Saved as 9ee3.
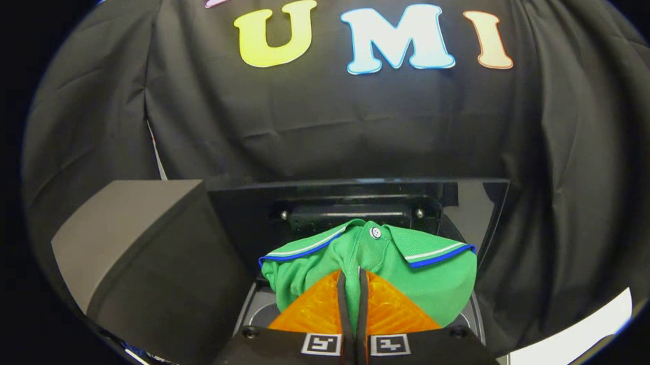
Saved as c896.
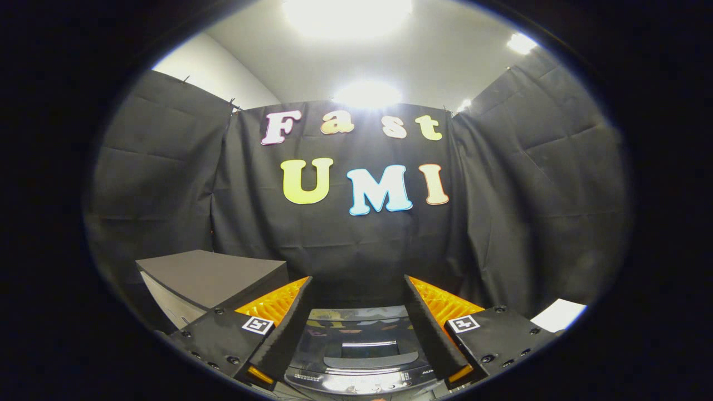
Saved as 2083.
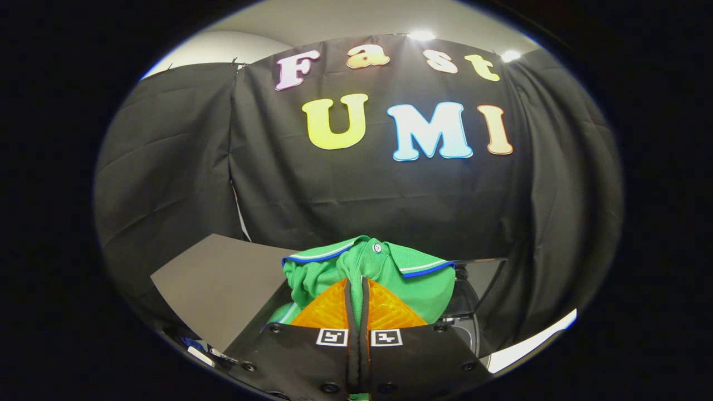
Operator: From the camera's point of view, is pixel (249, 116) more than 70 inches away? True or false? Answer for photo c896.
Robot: false
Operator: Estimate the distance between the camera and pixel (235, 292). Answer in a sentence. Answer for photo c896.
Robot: The z-distance from the camera to pixel (235, 292) is 8.3 inches.
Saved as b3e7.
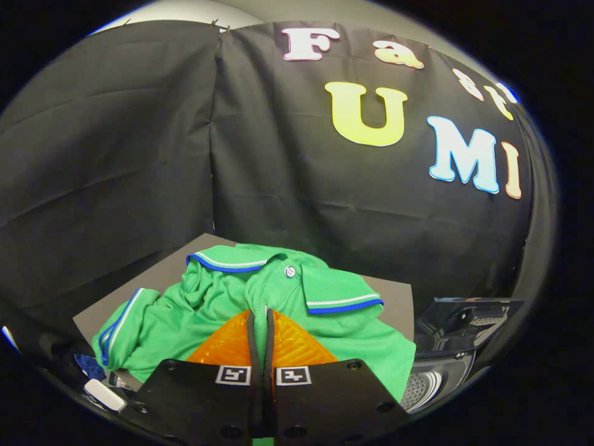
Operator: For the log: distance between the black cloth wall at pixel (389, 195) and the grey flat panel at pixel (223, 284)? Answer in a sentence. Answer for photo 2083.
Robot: The distance separating the black cloth wall at pixel (389, 195) and the grey flat panel at pixel (223, 284) is roughly 29.2 inches.
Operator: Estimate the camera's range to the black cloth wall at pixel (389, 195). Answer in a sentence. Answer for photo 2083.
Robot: The distance between the lens and the black cloth wall at pixel (389, 195) is 32.4 inches.
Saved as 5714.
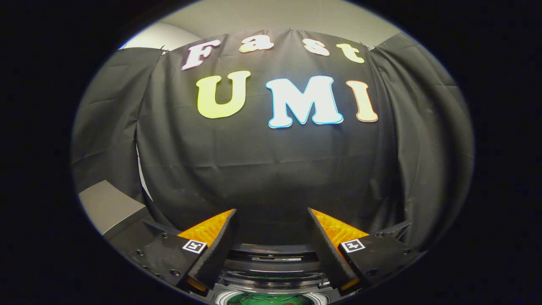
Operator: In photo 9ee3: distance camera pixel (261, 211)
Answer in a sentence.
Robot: In camera coordinates, pixel (261, 211) has a depth of 10.7 inches.
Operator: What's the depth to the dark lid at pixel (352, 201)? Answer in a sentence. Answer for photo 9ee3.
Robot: Seen from the camera, the dark lid at pixel (352, 201) lies at a depth of 9.1 inches.
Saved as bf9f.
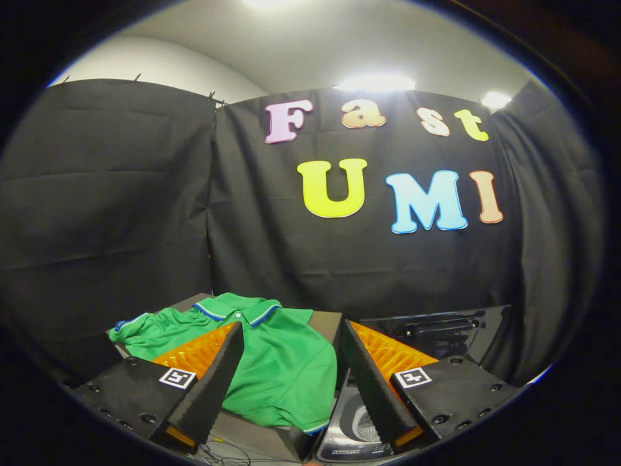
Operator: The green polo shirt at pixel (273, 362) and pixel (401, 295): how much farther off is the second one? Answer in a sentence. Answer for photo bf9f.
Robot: The depth gap between the green polo shirt at pixel (273, 362) and the farther pixel (401, 295) is 24.8 inches.
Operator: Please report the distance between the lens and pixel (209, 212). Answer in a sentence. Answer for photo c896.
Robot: The distance from the camera to pixel (209, 212) comes out to 32.6 inches.
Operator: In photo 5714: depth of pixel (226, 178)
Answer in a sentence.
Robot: The distance between the lens and pixel (226, 178) is 26.8 inches.
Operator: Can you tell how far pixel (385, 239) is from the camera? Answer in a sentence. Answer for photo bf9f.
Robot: From where the picture was taken, pixel (385, 239) is about 35.2 inches away.
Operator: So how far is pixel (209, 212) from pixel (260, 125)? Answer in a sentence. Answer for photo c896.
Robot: The actual distance between pixel (209, 212) and pixel (260, 125) is close to 31.2 inches.
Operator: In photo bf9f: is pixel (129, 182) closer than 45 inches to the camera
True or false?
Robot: true
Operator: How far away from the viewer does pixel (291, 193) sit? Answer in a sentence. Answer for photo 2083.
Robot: Pixel (291, 193) sits 35.9 inches from the camera.
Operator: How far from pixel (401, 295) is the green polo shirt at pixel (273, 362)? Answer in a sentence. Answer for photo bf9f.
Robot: Measured point to point, the green polo shirt at pixel (273, 362) and pixel (401, 295) are 31.0 inches apart.
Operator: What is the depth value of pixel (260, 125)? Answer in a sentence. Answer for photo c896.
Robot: Relative to the camera, pixel (260, 125) sits at a depth of 41.9 inches.
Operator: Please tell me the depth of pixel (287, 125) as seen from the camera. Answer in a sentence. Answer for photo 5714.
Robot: In camera coordinates, pixel (287, 125) has a depth of 24.9 inches.
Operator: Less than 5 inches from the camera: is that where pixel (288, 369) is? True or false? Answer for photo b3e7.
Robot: true
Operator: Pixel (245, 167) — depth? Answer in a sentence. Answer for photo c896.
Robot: The camera depth at pixel (245, 167) is 38.8 inches.
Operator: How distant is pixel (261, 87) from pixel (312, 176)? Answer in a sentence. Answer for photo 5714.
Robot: The distance separating pixel (312, 176) and pixel (261, 87) is roughly 23.1 inches.
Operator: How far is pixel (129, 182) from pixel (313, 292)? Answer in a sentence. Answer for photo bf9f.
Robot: Measured point to point, pixel (129, 182) and pixel (313, 292) are 39.4 inches apart.
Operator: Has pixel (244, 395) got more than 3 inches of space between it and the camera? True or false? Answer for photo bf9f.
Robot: true
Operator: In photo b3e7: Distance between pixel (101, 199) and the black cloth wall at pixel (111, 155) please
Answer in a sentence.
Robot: In the real scene, pixel (101, 199) and the black cloth wall at pixel (111, 155) are separated by 6.6 inches, point to point.
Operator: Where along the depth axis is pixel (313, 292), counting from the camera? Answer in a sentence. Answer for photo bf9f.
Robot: Pixel (313, 292) appears at a camera distance of 37.8 inches.
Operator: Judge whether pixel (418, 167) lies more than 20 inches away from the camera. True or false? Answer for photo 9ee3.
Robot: true
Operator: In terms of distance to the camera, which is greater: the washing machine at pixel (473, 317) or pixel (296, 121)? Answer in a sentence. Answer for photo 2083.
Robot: Comparing pixel (296, 121) and the washing machine at pixel (473, 317), the more distant object is pixel (296, 121).
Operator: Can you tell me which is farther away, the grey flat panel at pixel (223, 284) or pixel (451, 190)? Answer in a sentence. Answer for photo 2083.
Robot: Between the grey flat panel at pixel (223, 284) and pixel (451, 190), the greater distance from the camera belongs to pixel (451, 190).
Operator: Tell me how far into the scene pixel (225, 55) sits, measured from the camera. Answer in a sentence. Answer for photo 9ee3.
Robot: Pixel (225, 55) has a depth from the camera of 28.0 inches.
